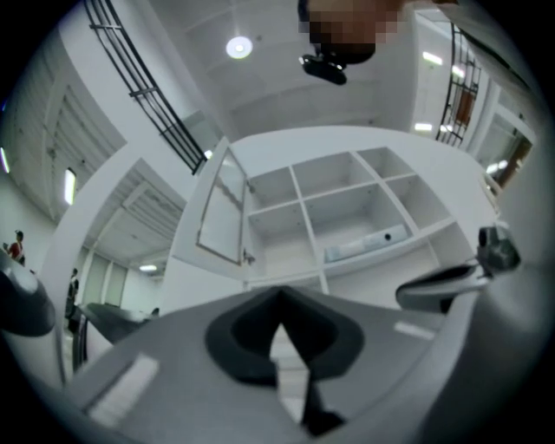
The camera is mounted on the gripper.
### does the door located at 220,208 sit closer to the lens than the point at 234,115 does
Yes

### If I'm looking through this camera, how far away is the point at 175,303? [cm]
It's roughly 75.4 cm from the lens.

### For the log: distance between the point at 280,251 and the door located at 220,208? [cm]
That's roughly 44.4 cm.

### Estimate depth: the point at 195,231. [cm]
The point at 195,231 sits about 29.9 cm away.

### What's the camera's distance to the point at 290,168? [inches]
It's roughly 28.8 in from the lens.

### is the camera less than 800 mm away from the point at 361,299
Yes

